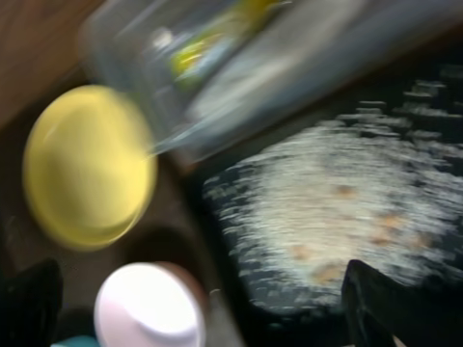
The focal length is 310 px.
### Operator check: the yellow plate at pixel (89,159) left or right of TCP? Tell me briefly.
Confirmed: left.

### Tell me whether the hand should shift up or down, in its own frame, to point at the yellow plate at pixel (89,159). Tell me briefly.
The gripper should go down.

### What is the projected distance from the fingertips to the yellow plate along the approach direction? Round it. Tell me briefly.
0.28 meters.

